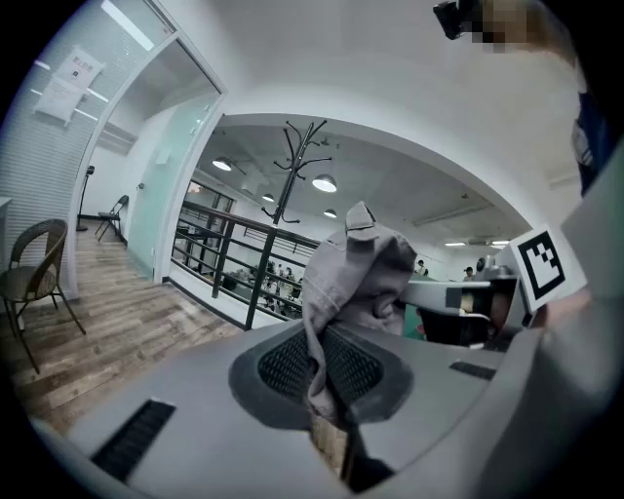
Q: Estimate how far the surface at (241, 140) lies from the surface at (401, 148) in the physical scene. Reply in plain English.
A: Just about 4.35 m.
Q: 2 m: is the surface at (241, 140) farther than that from the camera? Write 1 for yes and 0 for no.
A: 1
Q: Which is closer to the camera if you compare the surface at (321, 135) and the surface at (361, 136)? Reply in plain English.
A: The surface at (361, 136) is closest.
Q: how far between the surface at (237, 221) and the surface at (231, 145)
Reply in plain English.
A: roughly 4.22 m
